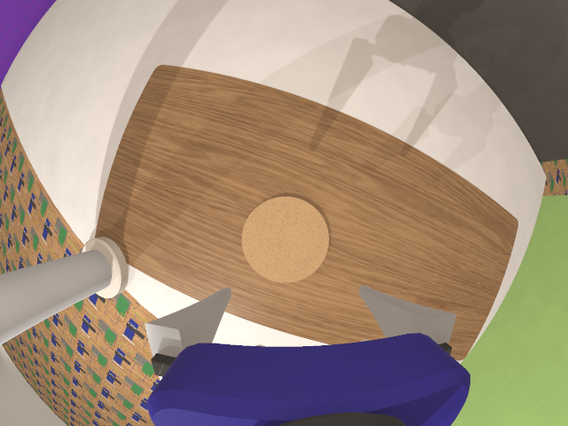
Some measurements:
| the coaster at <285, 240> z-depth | 0.26 meters |
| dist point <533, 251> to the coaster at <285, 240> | 0.59 meters |
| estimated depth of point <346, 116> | 0.26 meters |
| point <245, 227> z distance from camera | 0.26 meters |
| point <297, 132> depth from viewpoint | 0.26 meters |
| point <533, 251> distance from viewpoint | 0.29 meters |
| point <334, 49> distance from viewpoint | 0.26 meters |
